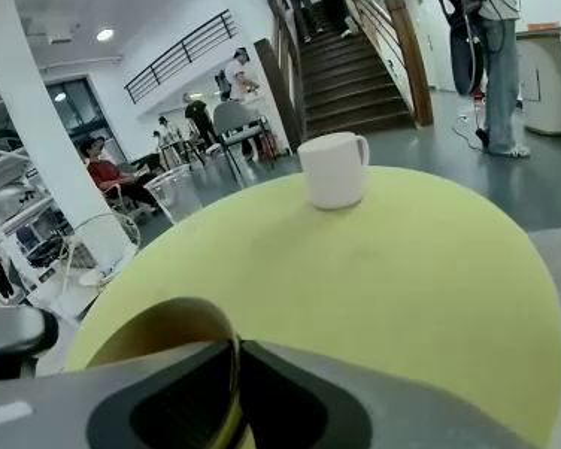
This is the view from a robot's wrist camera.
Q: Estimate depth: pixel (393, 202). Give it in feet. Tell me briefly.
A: 1.0 ft from the camera.
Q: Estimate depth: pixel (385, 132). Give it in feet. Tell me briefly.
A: 7.1 ft from the camera.
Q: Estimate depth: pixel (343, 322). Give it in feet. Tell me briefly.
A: 0.6 ft from the camera.
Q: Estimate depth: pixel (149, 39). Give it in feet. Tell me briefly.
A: 14.4 ft from the camera.
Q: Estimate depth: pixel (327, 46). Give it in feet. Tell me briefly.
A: 10.4 ft from the camera.
